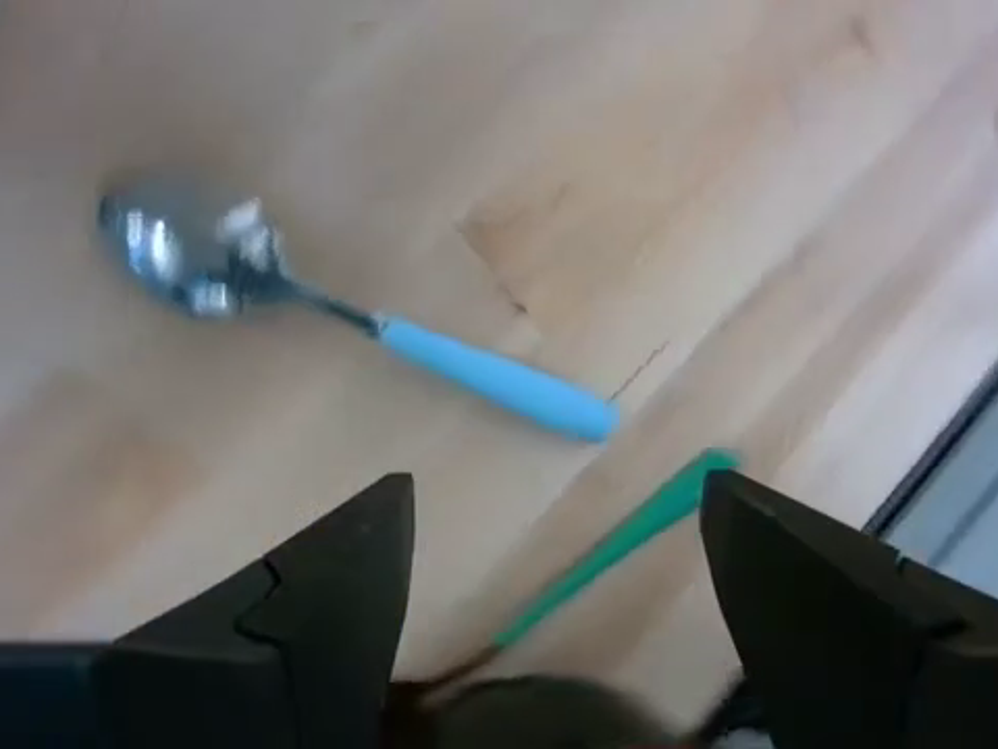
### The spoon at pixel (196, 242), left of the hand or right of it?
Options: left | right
left

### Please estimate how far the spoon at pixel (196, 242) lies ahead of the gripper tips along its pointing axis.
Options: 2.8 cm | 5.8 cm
5.8 cm

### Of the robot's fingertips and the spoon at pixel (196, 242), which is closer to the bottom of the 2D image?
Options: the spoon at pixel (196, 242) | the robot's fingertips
the robot's fingertips

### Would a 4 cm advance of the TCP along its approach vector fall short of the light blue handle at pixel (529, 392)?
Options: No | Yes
Yes

